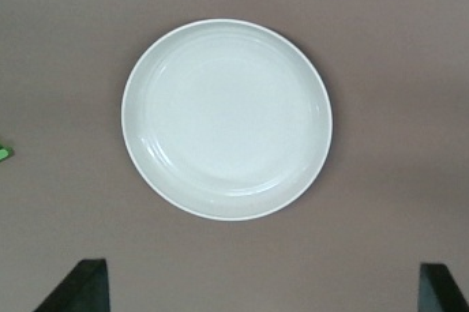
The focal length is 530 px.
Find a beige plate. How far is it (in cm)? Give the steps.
Pixel: (225, 120)
Endpoints: (122, 120), (333, 120)
Span in pixels = 333 - 122 = 211 px
Physical span ~ 20.0 cm
Depth = focal length * physical span / span in pixels = 530 * 20.0 / 211 = 50.2 cm
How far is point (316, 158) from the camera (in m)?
0.51
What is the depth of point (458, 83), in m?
0.50
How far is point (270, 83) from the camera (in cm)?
50.4
